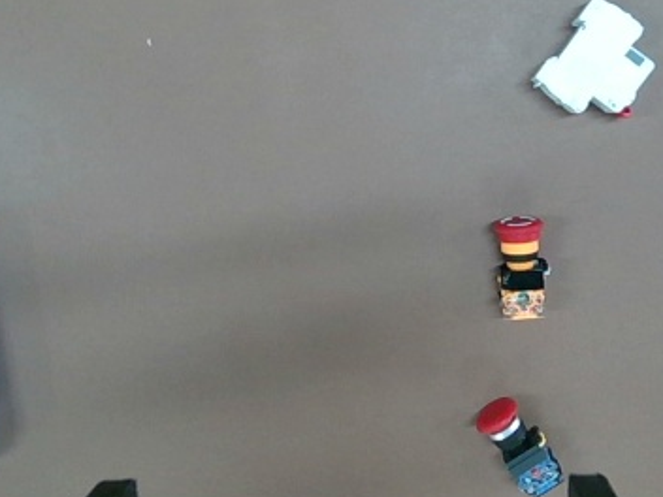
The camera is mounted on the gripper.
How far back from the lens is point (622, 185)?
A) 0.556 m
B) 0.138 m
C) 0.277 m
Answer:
A
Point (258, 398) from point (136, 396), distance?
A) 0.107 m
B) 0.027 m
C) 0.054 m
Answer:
A
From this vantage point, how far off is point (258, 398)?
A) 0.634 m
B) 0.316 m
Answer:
A
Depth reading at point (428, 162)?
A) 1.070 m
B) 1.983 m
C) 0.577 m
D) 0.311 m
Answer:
C
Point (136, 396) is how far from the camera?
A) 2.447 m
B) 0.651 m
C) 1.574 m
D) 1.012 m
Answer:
B
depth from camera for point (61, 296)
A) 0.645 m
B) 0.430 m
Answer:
A
